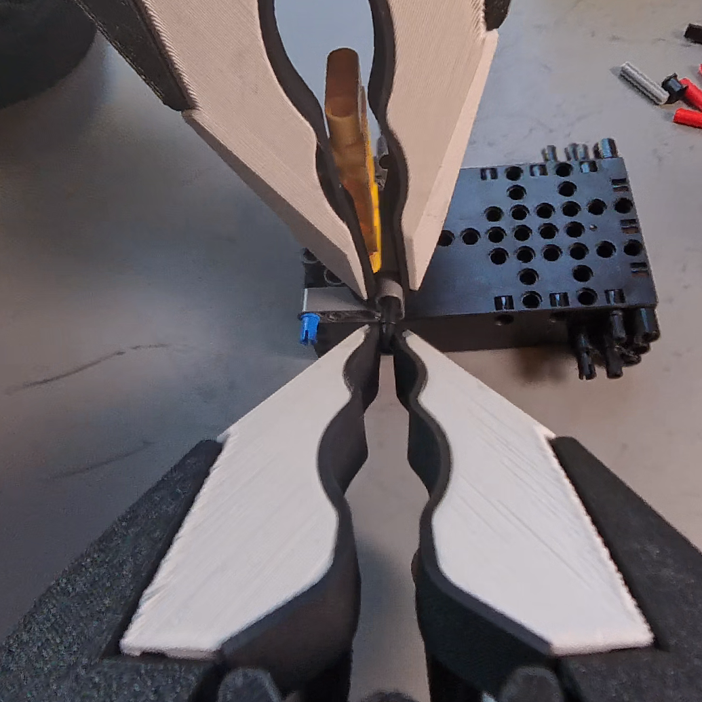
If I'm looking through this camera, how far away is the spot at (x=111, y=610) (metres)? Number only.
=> 0.068
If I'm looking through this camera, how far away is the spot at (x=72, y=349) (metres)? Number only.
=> 0.206
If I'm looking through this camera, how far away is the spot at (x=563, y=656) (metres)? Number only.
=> 0.059
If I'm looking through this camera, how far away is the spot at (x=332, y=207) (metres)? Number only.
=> 0.128
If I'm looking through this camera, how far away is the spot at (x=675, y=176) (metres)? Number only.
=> 0.199
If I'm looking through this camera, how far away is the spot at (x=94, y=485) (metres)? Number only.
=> 0.183
